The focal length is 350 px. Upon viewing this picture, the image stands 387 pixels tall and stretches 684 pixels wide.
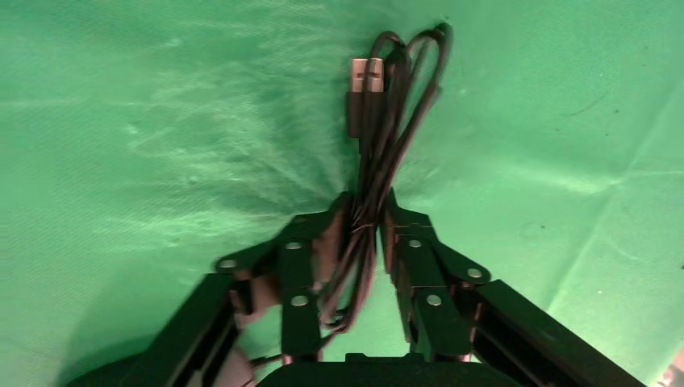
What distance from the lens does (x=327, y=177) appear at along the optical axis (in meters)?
0.152

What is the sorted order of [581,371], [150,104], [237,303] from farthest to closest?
[150,104] > [237,303] > [581,371]

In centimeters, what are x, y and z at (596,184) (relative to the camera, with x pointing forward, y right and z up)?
(18.2, 13.1, 0.7)

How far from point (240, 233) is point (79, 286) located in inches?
2.71

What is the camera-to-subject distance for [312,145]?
0.145 m

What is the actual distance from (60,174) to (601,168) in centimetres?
24.1

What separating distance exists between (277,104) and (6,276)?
4.92 inches

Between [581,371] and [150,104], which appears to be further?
[150,104]

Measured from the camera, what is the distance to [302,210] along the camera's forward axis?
15.5 cm

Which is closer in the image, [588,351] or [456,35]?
[588,351]

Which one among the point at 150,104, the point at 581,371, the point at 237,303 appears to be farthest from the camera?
the point at 150,104

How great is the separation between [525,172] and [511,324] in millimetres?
107

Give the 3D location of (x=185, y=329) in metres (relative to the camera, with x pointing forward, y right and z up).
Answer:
(0.080, -0.036, -0.030)

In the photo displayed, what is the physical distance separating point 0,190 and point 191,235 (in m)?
0.065

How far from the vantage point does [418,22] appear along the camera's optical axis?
0.133 meters

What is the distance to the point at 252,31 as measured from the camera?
126 millimetres

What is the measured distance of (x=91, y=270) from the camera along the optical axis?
0.143 metres

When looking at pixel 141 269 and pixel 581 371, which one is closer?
pixel 581 371

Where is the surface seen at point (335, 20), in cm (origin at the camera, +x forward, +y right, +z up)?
(12.9, -0.3, 6.5)

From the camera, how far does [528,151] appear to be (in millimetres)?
166

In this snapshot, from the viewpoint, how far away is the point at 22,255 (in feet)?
0.441

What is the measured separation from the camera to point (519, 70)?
0.488 feet

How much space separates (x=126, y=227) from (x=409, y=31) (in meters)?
0.136
